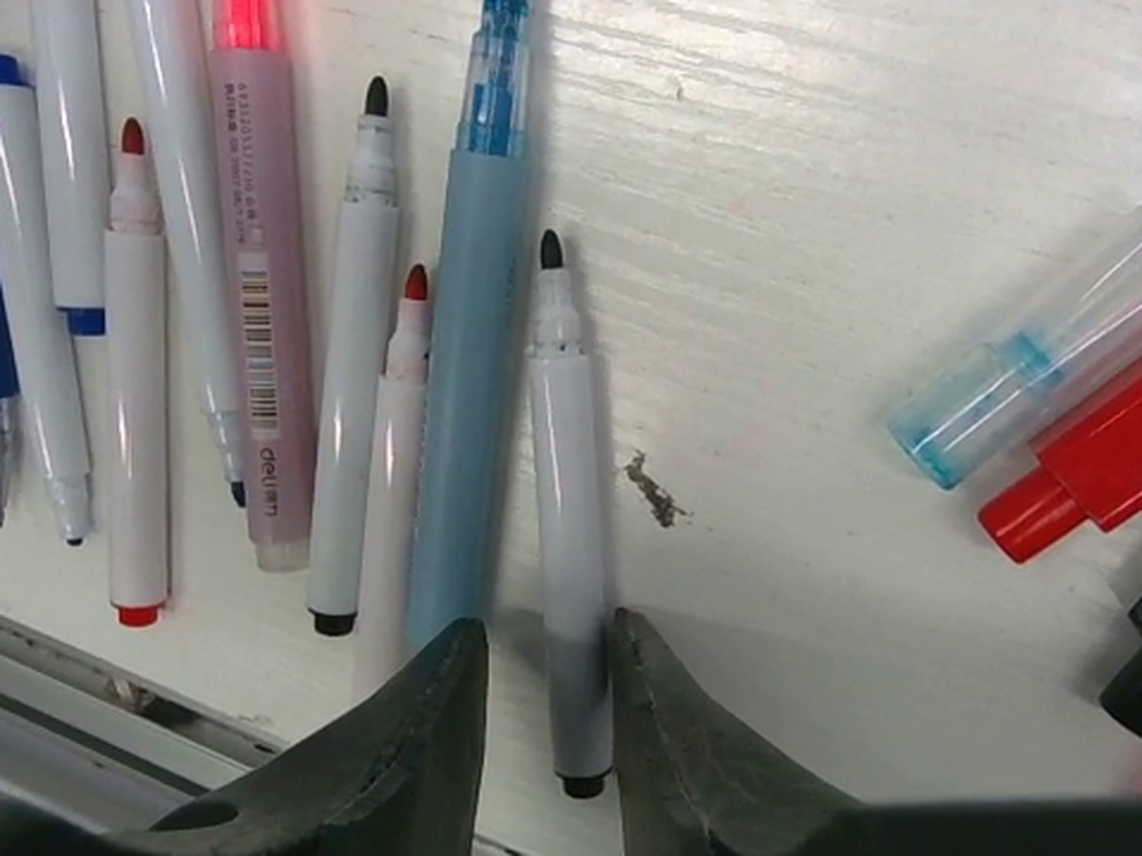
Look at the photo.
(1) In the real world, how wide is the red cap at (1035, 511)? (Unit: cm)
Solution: 1.0 cm.
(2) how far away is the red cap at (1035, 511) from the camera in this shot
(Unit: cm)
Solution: 11.6 cm.
